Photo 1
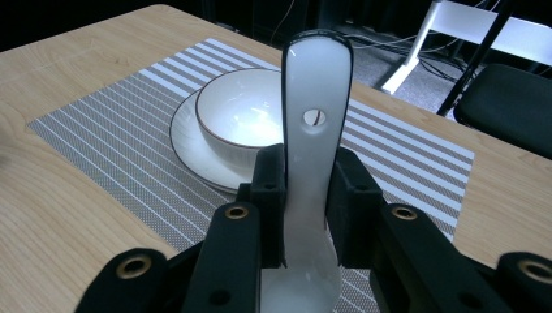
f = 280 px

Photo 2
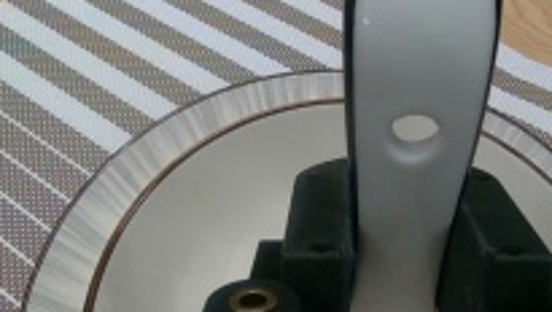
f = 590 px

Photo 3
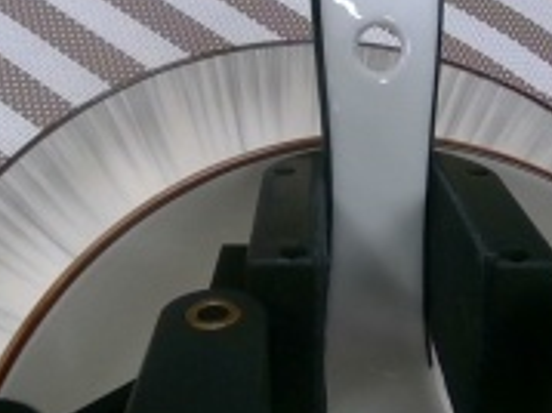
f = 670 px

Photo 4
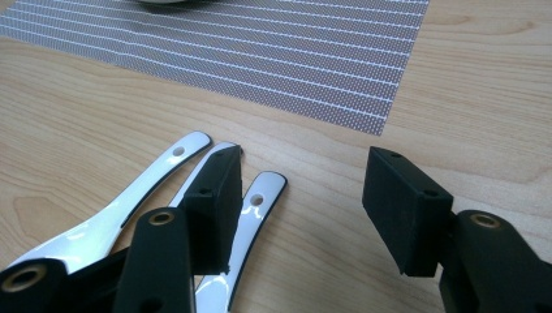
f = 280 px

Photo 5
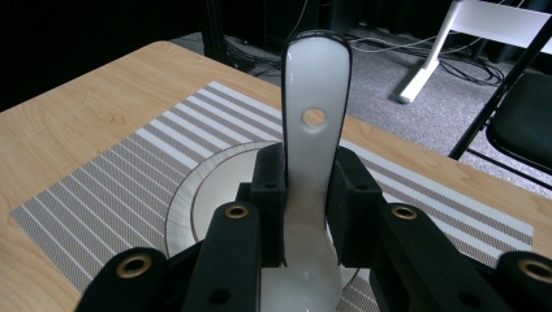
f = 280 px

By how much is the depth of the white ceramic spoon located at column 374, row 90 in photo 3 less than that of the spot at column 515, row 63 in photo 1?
61.7 in

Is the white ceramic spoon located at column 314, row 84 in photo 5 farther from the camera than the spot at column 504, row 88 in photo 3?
No

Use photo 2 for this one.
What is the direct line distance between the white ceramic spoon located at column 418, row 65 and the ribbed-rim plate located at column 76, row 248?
5.5 in

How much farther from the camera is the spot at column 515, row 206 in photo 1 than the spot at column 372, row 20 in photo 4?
3.9 in

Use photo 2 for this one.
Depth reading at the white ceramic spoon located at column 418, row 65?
3.1 in

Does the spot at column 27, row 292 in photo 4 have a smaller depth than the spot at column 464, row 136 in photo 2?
Yes

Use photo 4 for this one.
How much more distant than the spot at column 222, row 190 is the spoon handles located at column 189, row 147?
3.6 in

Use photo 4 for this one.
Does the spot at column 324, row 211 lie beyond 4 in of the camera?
Yes

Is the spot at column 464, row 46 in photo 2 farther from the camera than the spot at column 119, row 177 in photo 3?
No

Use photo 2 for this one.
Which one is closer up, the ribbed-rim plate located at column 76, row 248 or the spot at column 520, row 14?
The ribbed-rim plate located at column 76, row 248

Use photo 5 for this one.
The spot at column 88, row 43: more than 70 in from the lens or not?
No

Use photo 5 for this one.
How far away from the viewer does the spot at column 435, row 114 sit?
53.8 in

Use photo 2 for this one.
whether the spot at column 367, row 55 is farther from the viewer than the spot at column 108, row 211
No

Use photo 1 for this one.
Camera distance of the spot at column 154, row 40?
18.8 in

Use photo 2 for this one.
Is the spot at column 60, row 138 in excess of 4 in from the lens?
Yes

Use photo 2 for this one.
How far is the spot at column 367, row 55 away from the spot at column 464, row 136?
0.7 in

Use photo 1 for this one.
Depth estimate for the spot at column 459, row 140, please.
14.4 in

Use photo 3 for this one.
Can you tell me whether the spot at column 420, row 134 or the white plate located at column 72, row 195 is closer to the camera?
The spot at column 420, row 134

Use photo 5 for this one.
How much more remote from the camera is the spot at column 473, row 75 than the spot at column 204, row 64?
43.6 in

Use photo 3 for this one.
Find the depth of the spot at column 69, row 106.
7.5 in

